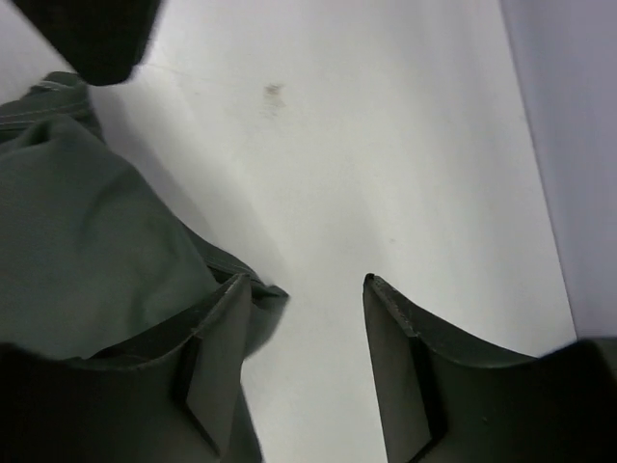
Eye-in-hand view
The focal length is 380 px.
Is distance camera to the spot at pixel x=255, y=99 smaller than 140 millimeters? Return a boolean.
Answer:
False
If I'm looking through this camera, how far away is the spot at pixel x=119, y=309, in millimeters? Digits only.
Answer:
180
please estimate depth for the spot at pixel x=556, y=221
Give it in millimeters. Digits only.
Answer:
439
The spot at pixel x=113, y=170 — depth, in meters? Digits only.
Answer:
0.170
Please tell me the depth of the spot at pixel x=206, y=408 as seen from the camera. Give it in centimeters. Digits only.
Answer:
7.4
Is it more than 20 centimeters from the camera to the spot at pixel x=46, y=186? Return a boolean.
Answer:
False
